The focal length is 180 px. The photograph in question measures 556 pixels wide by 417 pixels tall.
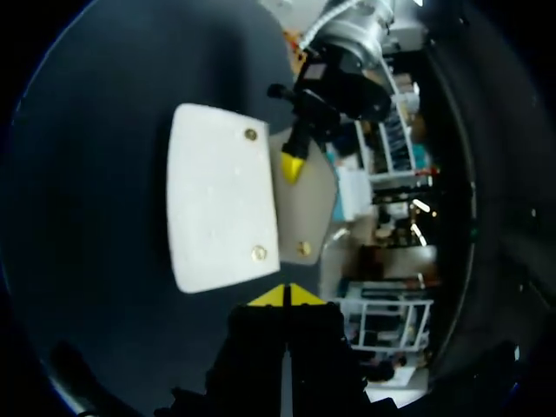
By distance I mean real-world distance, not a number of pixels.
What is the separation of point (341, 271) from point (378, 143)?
258.5cm

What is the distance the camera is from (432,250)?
10.767ft

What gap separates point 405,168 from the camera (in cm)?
216.4

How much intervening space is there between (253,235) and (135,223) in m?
0.140

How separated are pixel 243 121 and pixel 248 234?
13.8 centimetres

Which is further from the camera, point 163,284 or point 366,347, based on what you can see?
point 366,347

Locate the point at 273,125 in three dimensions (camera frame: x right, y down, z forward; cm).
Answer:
(-3.1, -21.2, 39.7)

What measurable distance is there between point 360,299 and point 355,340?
48.13 inches

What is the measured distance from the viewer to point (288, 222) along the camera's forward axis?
0.247 metres

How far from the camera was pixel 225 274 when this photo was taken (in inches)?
6.98

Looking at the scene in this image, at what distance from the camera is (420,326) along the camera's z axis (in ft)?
8.025

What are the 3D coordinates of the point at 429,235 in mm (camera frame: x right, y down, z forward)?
(3289, 460, 3293)

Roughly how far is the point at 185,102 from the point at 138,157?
115 mm

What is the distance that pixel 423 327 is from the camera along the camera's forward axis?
2.384 meters

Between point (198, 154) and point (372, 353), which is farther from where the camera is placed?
point (372, 353)

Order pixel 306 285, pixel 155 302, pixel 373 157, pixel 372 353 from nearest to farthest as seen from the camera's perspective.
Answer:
pixel 155 302, pixel 306 285, pixel 373 157, pixel 372 353

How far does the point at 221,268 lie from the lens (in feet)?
0.576

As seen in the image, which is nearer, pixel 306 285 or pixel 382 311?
pixel 306 285

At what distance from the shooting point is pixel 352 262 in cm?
417.2

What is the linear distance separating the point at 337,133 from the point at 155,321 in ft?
1.115

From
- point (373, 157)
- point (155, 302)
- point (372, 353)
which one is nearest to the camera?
point (155, 302)

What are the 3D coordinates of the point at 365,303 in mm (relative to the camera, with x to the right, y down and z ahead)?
(1425, 1586, 2850)

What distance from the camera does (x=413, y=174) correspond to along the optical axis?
206.5 cm
